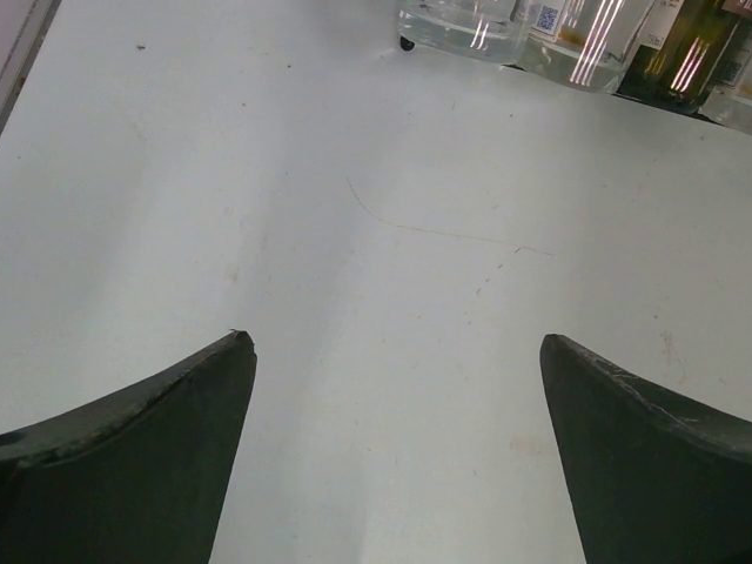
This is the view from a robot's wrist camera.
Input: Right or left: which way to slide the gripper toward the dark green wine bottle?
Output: right
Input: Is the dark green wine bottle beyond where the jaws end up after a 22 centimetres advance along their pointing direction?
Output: yes
